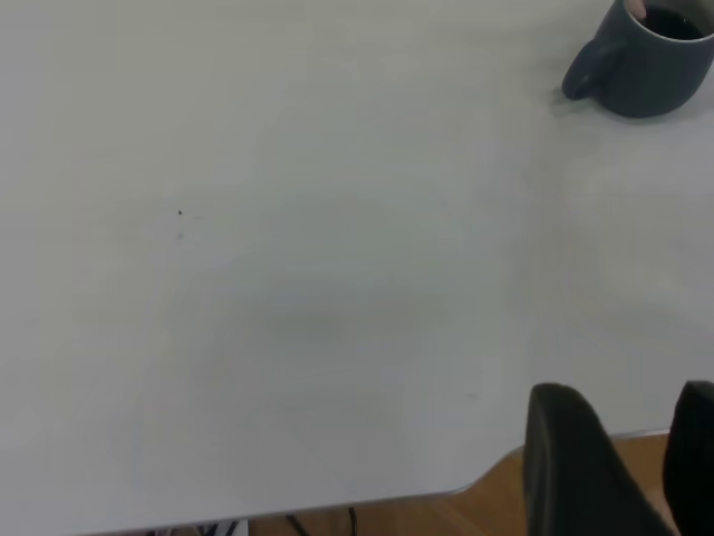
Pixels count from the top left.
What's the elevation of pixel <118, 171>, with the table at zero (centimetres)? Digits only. 0.0
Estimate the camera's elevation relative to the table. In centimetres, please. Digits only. 46.1
